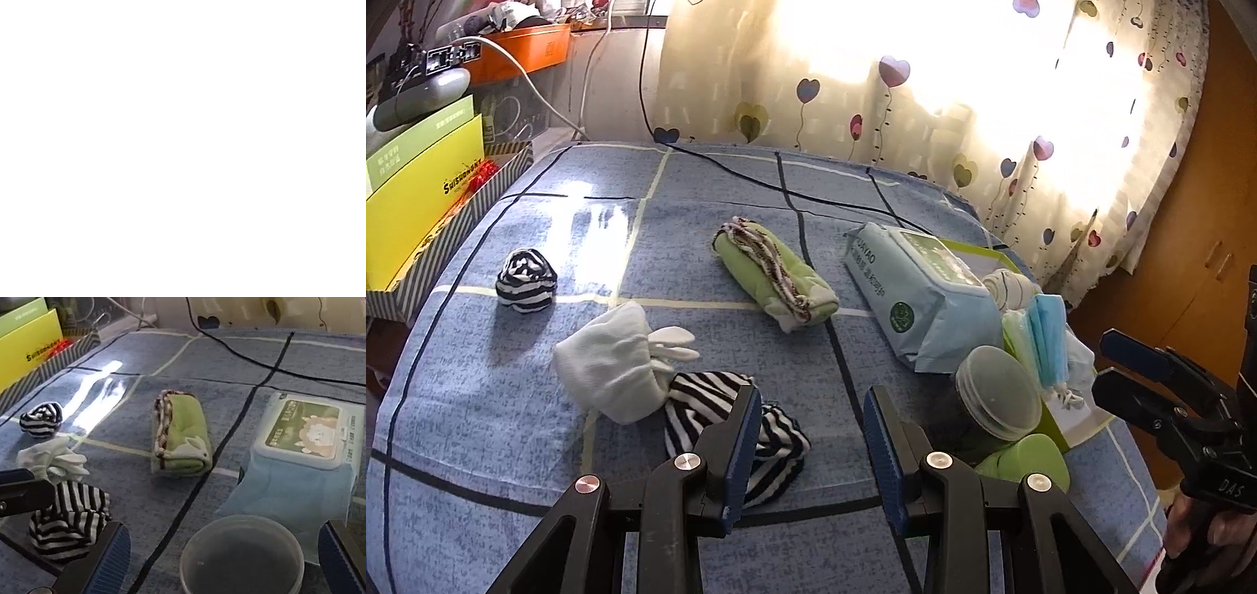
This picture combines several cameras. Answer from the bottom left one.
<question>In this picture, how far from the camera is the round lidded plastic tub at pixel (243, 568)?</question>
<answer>18.0 centimetres</answer>
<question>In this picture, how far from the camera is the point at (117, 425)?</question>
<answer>41.4 centimetres</answer>
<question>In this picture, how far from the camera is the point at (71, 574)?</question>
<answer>8.8 centimetres</answer>
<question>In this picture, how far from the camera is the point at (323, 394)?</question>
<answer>39.9 centimetres</answer>
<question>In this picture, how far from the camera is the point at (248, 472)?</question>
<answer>23.0 centimetres</answer>
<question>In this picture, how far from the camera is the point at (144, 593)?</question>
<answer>23.5 centimetres</answer>
